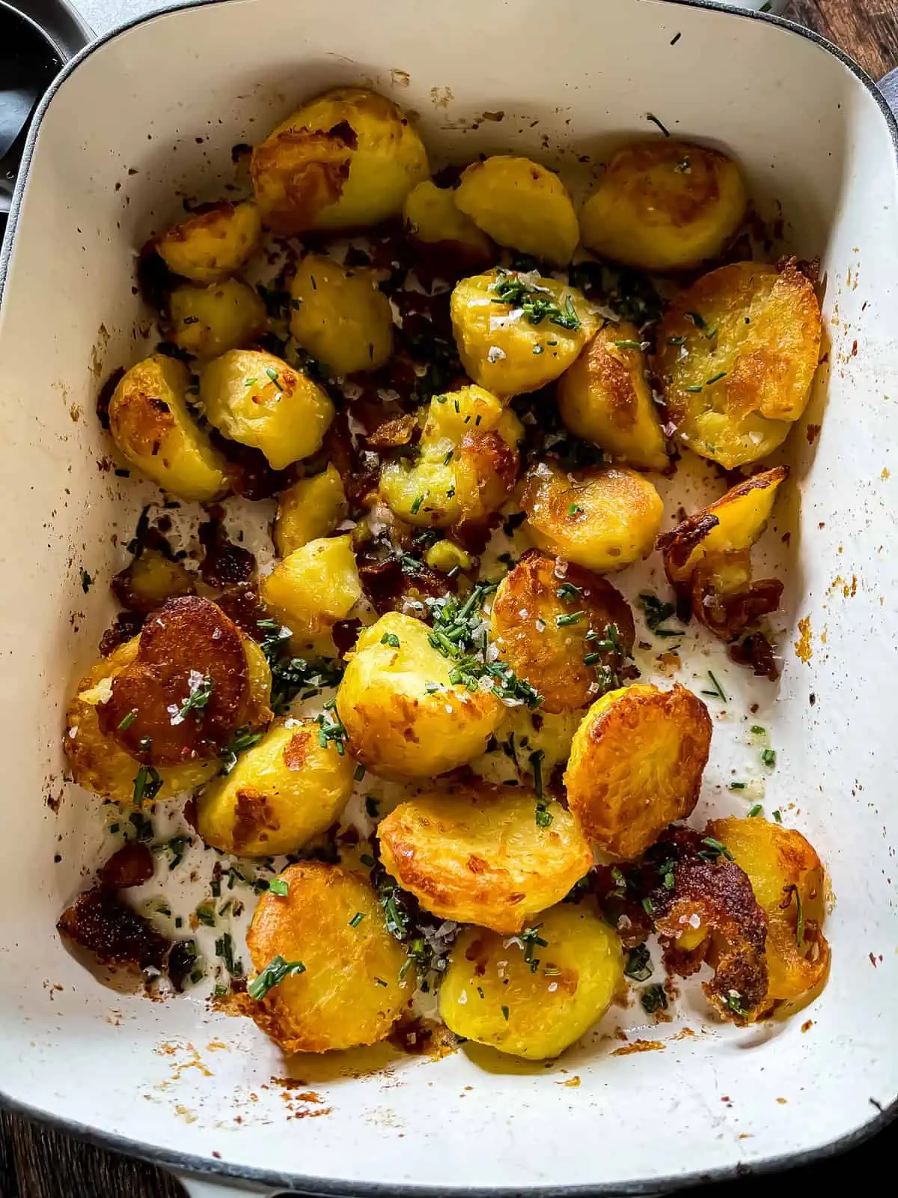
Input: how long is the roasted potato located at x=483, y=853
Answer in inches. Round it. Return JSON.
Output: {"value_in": 2}
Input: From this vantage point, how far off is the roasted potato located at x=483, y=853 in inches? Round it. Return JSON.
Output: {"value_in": 17}
